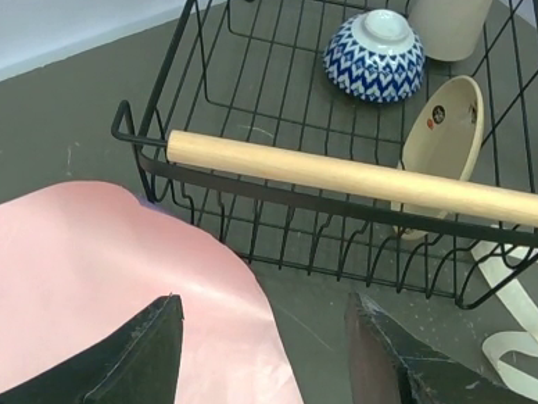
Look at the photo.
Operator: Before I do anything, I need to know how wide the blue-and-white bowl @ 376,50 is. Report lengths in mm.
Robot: 106 millimeters.
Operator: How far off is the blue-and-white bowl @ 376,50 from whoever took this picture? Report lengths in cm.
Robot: 56.7 centimeters.
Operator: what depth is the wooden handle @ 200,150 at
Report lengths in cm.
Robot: 31.0 centimeters.
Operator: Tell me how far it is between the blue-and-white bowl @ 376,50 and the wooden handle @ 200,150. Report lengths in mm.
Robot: 335 millimeters.
